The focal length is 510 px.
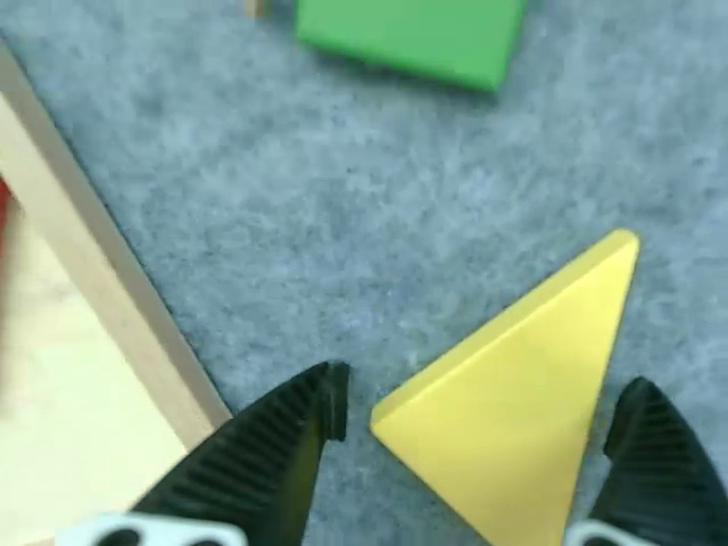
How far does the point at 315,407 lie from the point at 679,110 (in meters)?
0.088

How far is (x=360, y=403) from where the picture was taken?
0.122 meters

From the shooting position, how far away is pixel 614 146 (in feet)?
0.317

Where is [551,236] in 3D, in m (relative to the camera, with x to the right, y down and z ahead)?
(0.035, -0.008, 0.104)

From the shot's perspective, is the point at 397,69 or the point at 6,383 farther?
the point at 6,383

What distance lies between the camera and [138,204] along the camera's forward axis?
4.13 inches

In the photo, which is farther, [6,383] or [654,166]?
[6,383]

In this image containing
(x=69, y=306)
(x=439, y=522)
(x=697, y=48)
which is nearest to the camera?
(x=697, y=48)

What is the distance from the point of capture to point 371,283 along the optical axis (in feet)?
0.359

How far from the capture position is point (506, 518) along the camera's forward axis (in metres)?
0.124

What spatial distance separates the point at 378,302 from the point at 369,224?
18 mm

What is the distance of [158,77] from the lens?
95 millimetres

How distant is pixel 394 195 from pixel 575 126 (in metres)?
0.036

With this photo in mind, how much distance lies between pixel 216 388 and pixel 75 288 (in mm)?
38

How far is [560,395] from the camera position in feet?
0.359

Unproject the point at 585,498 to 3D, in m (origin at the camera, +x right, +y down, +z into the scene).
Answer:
(0.053, 0.057, 0.131)

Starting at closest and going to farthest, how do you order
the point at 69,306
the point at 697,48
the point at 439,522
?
the point at 697,48
the point at 69,306
the point at 439,522

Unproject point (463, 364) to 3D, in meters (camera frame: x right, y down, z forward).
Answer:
(0.018, 0.019, 0.107)

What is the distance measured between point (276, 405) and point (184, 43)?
69 mm

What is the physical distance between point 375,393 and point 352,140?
5.8cm

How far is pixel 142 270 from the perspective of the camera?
109 millimetres

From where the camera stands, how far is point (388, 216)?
0.104 metres

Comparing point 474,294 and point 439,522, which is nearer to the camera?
point 474,294
